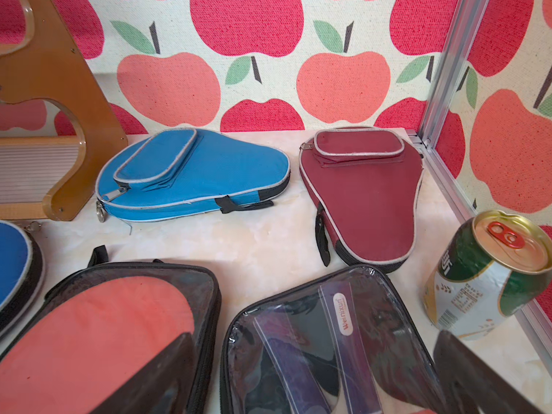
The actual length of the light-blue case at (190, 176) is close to 10.8 inches.
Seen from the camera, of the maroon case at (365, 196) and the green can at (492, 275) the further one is the maroon case.
